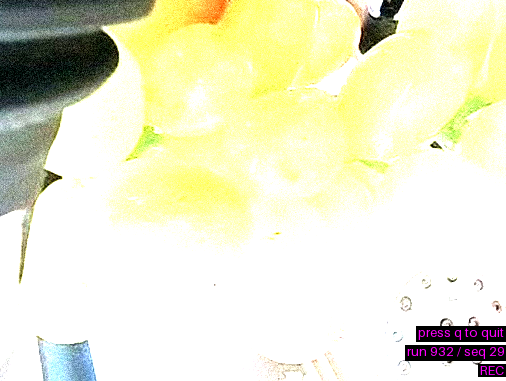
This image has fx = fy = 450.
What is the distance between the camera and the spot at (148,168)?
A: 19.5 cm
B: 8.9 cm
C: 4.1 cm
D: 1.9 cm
B
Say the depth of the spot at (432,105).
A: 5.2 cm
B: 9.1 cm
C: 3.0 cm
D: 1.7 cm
B
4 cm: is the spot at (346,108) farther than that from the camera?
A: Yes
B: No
A
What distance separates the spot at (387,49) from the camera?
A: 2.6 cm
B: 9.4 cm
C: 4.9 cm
B
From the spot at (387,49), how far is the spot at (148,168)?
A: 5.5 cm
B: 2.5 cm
A
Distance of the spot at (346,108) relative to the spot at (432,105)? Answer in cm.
1.8 cm
